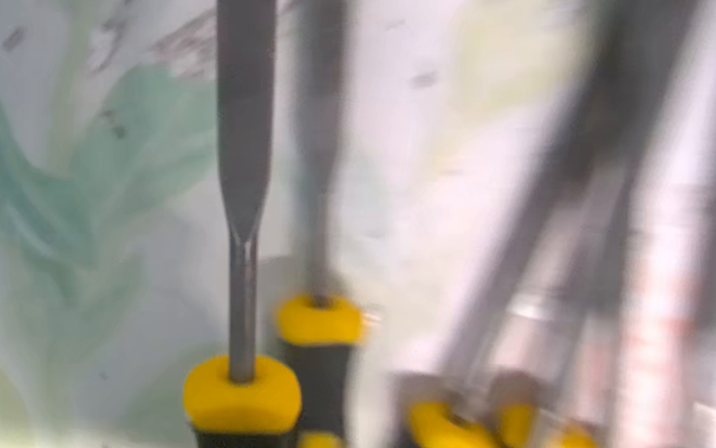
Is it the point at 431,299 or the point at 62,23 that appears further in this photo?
the point at 431,299

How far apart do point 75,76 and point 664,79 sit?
0.339ft

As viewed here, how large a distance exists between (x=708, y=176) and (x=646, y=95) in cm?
2.1

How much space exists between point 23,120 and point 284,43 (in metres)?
0.047

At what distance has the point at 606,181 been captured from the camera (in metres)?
0.113

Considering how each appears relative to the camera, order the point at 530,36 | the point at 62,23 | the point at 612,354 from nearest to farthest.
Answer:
the point at 62,23 < the point at 530,36 < the point at 612,354

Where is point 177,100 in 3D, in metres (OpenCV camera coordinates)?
(-0.031, -0.020, 0.089)

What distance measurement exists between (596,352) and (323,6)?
3.36 inches

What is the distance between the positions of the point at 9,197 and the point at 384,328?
7.5cm

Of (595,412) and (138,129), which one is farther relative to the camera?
(595,412)

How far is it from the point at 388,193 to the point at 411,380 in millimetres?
38

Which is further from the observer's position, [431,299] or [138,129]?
[431,299]

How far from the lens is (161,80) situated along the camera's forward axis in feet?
0.285

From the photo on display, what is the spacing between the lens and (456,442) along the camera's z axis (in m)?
0.117

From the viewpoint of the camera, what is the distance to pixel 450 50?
98 millimetres

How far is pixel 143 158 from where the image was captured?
0.091 meters

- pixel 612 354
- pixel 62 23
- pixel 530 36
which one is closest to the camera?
pixel 62 23

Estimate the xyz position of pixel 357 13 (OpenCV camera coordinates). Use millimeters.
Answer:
(-1, -33, 92)

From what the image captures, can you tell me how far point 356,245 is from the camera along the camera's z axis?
0.106 metres

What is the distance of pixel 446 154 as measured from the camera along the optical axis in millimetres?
104

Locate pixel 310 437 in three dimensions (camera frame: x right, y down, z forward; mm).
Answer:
(-10, 36, 105)

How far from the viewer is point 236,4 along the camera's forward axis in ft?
0.281

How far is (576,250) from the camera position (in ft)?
0.384
